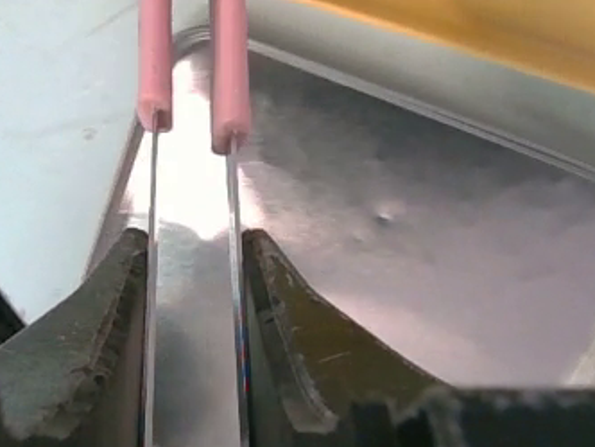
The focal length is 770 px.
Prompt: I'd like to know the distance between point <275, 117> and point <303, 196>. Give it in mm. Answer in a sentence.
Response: The distance of point <275, 117> from point <303, 196> is about 30 mm.

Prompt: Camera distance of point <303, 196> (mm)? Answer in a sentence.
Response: Point <303, 196> lies at roughly 273 mm from the camera.

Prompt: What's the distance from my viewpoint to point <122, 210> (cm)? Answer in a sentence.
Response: The camera is separated from point <122, 210> by 28.0 cm.

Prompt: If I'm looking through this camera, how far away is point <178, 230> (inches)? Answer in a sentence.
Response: From the viewpoint of this photo, point <178, 230> is 11.1 in away.

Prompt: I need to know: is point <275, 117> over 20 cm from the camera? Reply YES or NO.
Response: YES

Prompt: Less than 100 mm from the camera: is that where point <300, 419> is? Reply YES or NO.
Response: YES

